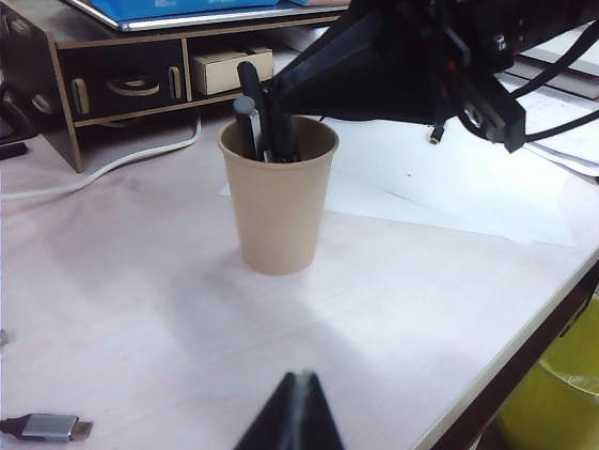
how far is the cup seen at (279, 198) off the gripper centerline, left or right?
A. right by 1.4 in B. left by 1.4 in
B
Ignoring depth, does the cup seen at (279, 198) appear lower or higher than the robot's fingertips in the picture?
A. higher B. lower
A
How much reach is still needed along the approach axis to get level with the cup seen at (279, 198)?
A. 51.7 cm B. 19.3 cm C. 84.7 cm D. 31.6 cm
B
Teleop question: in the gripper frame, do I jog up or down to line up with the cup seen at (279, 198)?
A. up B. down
B
